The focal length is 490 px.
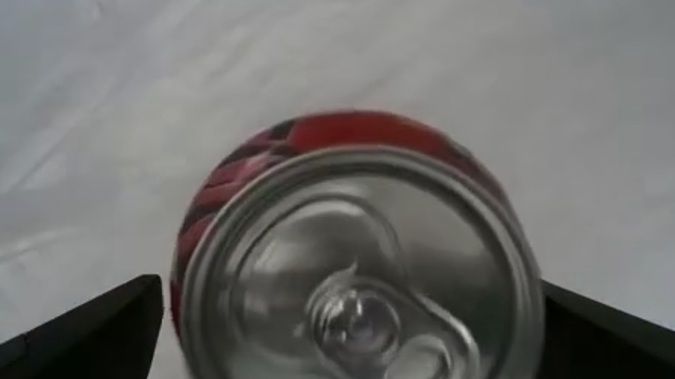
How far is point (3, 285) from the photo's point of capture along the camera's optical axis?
188mm

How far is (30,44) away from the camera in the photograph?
0.18 metres

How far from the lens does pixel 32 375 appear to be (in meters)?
0.06

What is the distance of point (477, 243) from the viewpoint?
8.4 centimetres

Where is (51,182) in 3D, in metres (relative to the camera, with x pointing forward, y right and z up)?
(0.184, -0.115, 0.003)

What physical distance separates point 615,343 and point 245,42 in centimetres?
15.4

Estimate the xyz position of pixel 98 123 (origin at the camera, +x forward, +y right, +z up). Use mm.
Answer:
(183, -94, 26)

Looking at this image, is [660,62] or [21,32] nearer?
[21,32]

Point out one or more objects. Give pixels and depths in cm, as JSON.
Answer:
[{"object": "red canned beverage", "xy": [356, 303], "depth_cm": 8.0}]

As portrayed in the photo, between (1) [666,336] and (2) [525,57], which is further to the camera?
(2) [525,57]

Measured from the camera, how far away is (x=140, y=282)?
3.77 inches

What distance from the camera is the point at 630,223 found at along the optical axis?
20.8 cm

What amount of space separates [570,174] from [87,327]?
0.614 feet

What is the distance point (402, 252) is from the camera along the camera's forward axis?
0.268 feet

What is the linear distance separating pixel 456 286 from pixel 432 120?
121 mm

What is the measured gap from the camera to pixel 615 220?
0.679 feet

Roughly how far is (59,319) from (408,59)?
0.15 metres

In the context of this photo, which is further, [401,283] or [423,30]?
[423,30]
